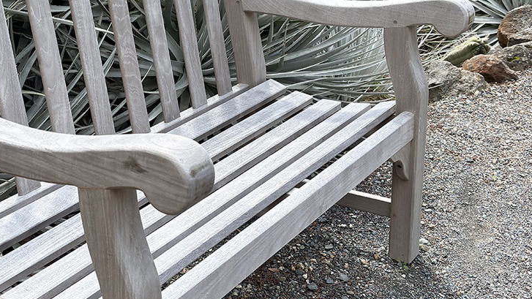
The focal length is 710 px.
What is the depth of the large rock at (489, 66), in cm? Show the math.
Opposite edges: (471, 57), (514, 79)
Real span: about 26.5 cm
Apparent span = sqrt((514 - 471)^2 + (79 - 57)^2) = 48 px
Distance = focal length * real span / apparent span = 710 * 26.5 / 48 = 392.0 cm
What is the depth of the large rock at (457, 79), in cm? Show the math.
Opposite edges: (428, 96), (487, 83)
Real span: about 31.3 cm
Apparent span = sqrt((487 - 428)^2 + (96 - 83)^2) = 60 px
Distance = focal length * real span / apparent span = 710 * 31.3 / 60 = 370.4 cm
